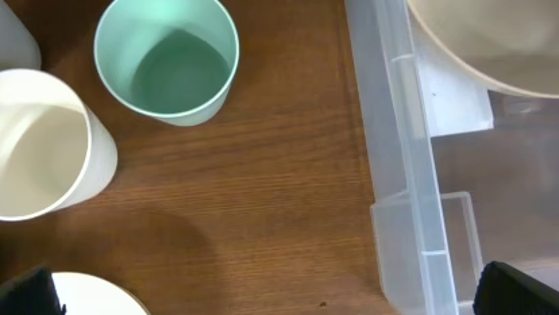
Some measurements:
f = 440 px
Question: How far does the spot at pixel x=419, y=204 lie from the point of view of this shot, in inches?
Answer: 7.2 inches

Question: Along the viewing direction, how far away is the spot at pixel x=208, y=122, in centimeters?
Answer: 31.3 centimeters

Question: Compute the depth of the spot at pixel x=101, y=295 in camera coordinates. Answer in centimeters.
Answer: 25.6 centimeters

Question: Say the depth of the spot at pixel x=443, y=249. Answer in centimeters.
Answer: 17.5 centimeters

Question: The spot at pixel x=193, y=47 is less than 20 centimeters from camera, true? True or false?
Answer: False

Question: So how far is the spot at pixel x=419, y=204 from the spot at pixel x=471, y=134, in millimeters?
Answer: 167 millimeters

